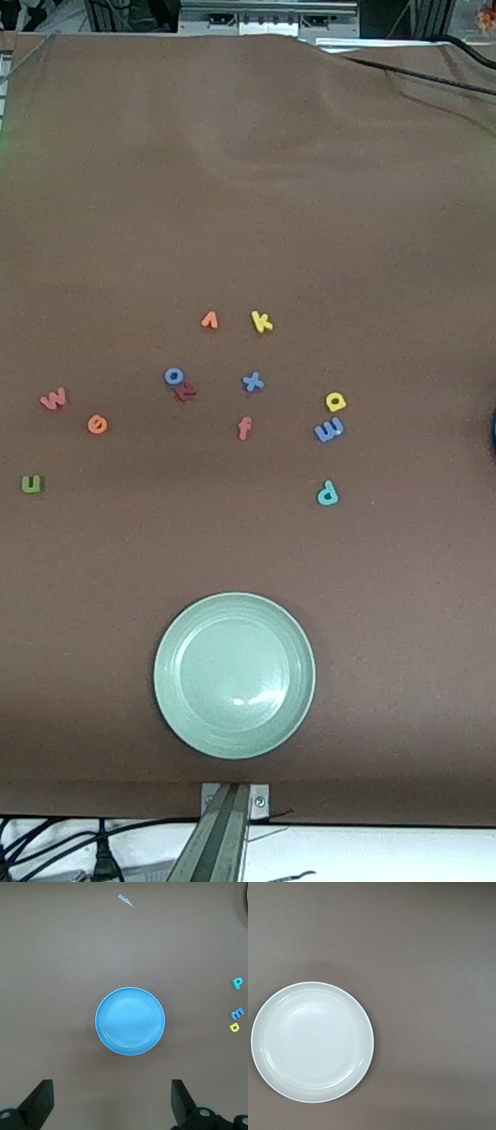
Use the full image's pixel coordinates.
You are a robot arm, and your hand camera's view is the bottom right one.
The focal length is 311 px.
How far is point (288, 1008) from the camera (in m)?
0.505
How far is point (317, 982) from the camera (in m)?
0.483
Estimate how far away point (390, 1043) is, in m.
0.527
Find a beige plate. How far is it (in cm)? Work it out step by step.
Pixel: (312, 1041)
Edge pixels: (268, 998), (355, 1085)
Size in the image = sqrt((355 - 268)**2 + (1085 - 998)**2) = 123 px
Real size ~ 20.0 cm
Distance from the camera = focal length * real size / size in the image = 311 * 20.0 / 123 = 50.6 cm
